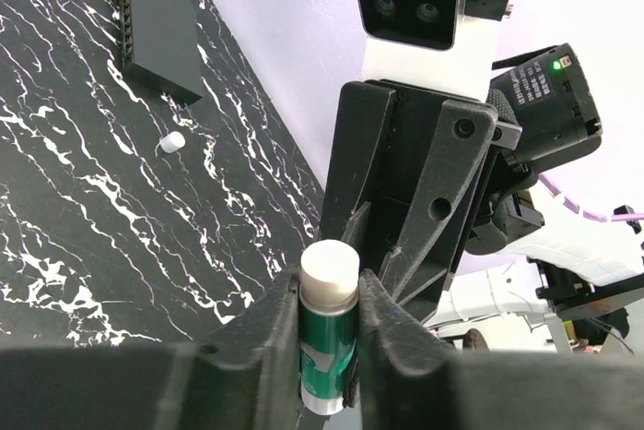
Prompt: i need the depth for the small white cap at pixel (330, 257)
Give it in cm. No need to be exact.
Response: Maybe 12 centimetres.

